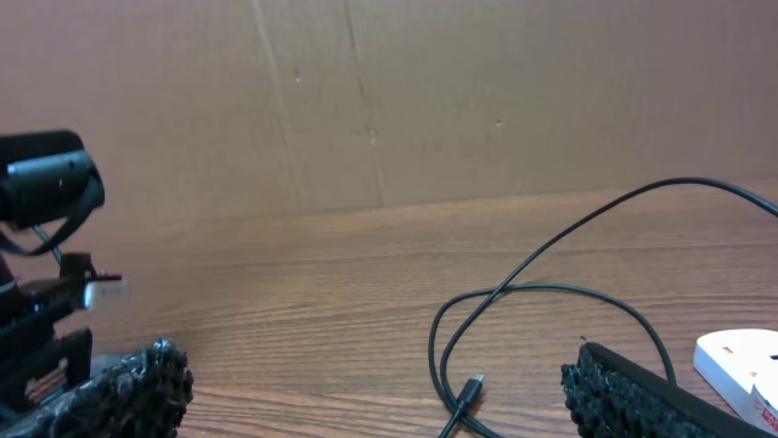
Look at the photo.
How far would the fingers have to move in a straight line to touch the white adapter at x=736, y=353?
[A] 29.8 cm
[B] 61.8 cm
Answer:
A
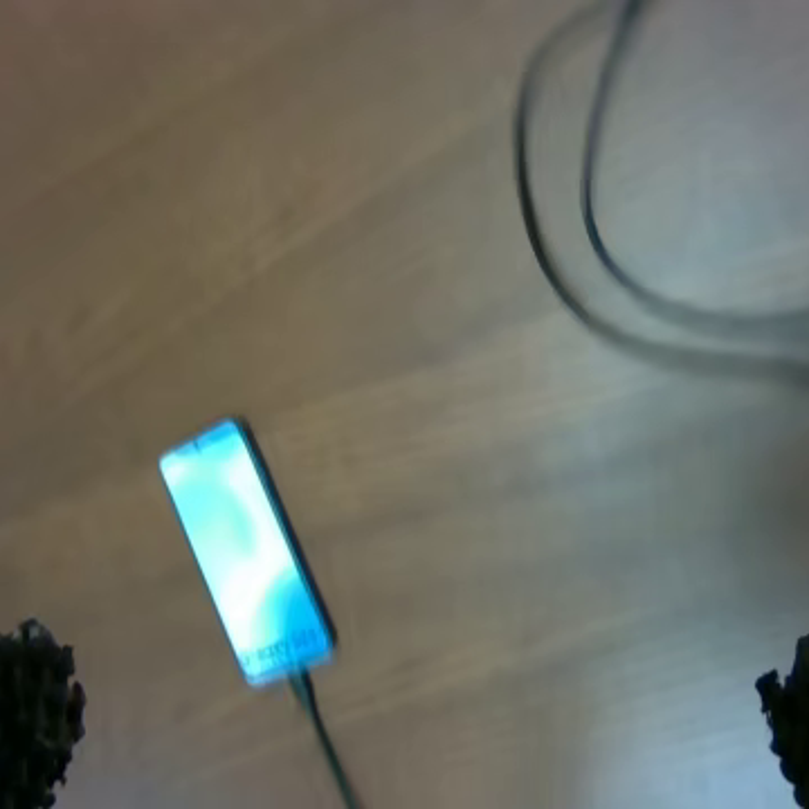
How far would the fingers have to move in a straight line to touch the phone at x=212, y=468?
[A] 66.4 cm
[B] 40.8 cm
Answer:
B
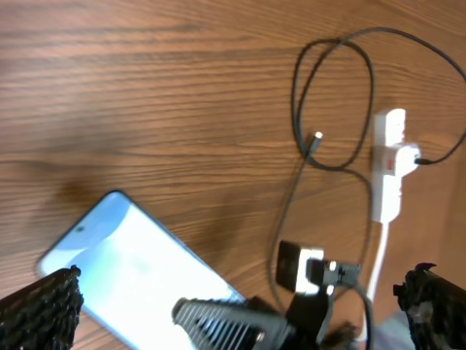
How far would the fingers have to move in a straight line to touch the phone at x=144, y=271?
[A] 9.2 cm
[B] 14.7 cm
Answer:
B
